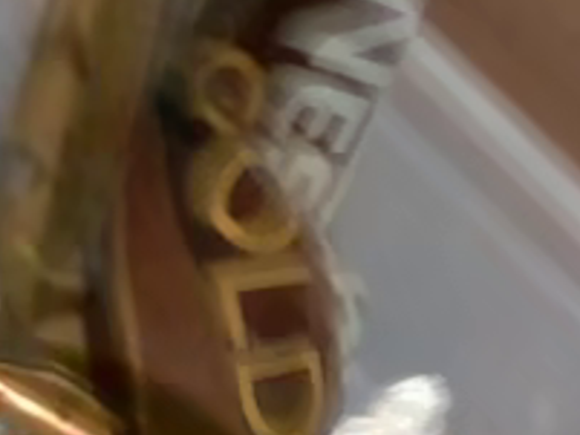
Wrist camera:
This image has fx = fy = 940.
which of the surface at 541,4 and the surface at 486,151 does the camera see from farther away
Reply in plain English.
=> That would be the surface at 541,4.
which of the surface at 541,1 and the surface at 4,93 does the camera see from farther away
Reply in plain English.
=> That would be the surface at 541,1.
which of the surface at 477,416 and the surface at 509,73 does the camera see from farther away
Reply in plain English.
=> That would be the surface at 509,73.
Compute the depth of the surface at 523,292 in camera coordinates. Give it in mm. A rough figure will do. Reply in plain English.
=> Its depth is about 335mm.
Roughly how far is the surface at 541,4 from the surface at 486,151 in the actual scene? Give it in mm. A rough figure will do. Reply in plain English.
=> Around 91mm, point to point.
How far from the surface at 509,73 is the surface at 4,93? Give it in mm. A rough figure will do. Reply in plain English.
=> About 205mm, straight-line.
